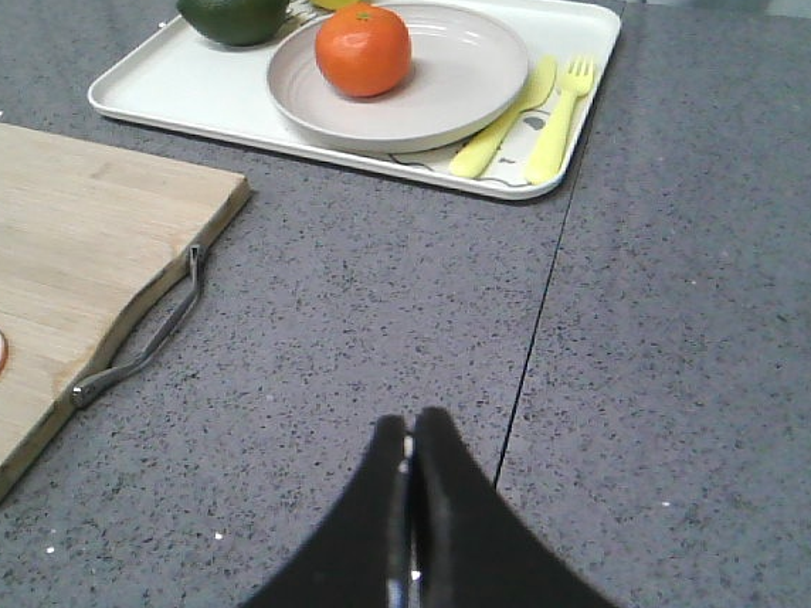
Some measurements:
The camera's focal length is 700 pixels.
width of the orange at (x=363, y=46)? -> approx. 7.0 centimetres
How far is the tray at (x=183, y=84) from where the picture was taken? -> approx. 57.0 centimetres
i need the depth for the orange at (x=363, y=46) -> approx. 50.0 centimetres
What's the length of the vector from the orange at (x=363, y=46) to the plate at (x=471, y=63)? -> approx. 11.1 centimetres
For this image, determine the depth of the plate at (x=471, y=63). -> approx. 57.2 centimetres
